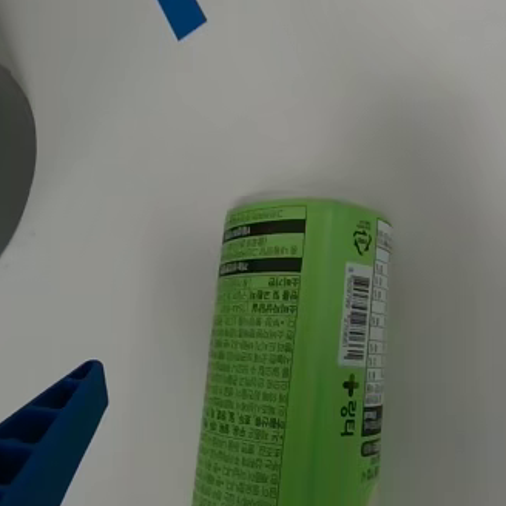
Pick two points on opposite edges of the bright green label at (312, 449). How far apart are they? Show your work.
Actual size ≈ 6.0 cm
Opposite edges: (201, 439), (379, 456)
Apparent size = √((379 - 201)² + (456 - 439)²) = 179 px
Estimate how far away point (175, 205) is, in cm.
29.2
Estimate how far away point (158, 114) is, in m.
0.308
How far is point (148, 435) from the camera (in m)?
0.267
